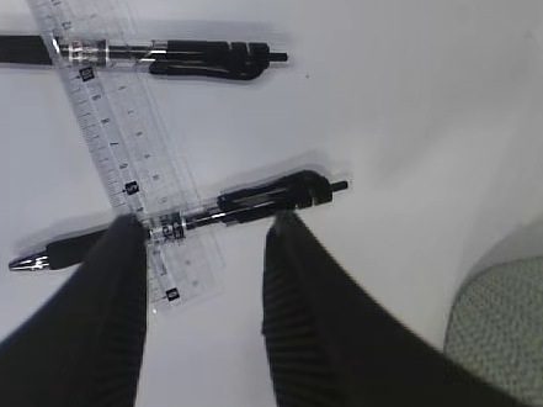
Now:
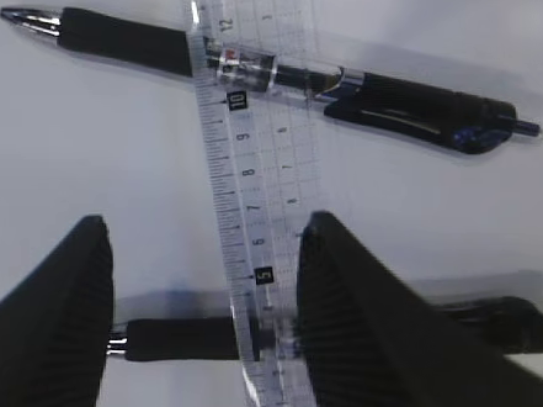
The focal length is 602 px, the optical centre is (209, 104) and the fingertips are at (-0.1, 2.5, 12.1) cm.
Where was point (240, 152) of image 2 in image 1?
[97, 108]
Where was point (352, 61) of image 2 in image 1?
[160, 33]
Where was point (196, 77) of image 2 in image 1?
[55, 64]
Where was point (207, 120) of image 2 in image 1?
[70, 91]
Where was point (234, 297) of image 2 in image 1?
[116, 207]
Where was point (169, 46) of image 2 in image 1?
[33, 47]
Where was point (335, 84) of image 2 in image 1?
[150, 51]
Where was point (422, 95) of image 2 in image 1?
[208, 48]
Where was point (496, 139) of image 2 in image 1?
[262, 68]
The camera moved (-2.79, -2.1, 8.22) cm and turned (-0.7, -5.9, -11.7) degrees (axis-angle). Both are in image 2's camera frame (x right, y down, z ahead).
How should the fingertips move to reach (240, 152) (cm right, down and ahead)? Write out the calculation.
Same point in image 1: (97, 108)
Lens distortion: small
With the camera's turn undone = (97, 108) rotated by (0.7, 5.9, 11.7) degrees = (162, 84)
Shift in x = 162 - 240 = -78 px
Pixels from centre = 162 - 209 = -47 px
Depth = (focal length * move right - pixels from centre * move ahead) / shift = (602 * (-2.79) - (-47) * 8.22) / (-78) = (-1679.58 - (-386.34)) / (-78) = -1293.24 / (-78) = 16.6 cm
Right of the camera = (x - centre x) * depth / focal length = (240 - 209) * 16.6 / 602 = 0.9 cm
Down from the camera = (y - centre y) * depth / focal length = (152 - 104) * 16.6 / 602 = 1.3 cm
From the fingertips = (right, down, depth) - fingertips = (0.9, 1.3, 16.6) - (-0.1, 2.5, 12.1) = (1.0, -1.2, 4.5) cm
Would closing now pinch that exact spot? no
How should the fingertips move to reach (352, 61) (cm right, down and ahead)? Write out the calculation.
Same point in image 1: (160, 33)
Lens distortion: small
With the camera's turn undone = (160, 33) rotated by (0.7, 5.9, 11.7) degrees = (238, 24)
Shift in x = 238 - 352 = -114 px
Pixels from centre = 238 - 209 = 29 px
Depth = (focal length * move right - pixels from centre * move ahead) / shift = (602 * (-2.79) - 29 * 8.22) / (-114) = (-1679.58 - 238.38) / (-114) = -1917.96 / (-114) = 16.8 cm
Right of the camera = (x - centre x) * depth / focal length = (352 - 209) * 16.8 / 602 = 4.0 cm
Down from the camera = (y - centre y) * depth / focal length = (61 - 104) * 16.8 / 602 = -1.2 cm
From the fingertips = (right, down, depth) - fingertips = (4.0, -1.2, 16.8) - (-0.1, 2.5, 12.1) = (4.1, -3.7, 4.7) cm
Would closing now pinch that exact spot? no
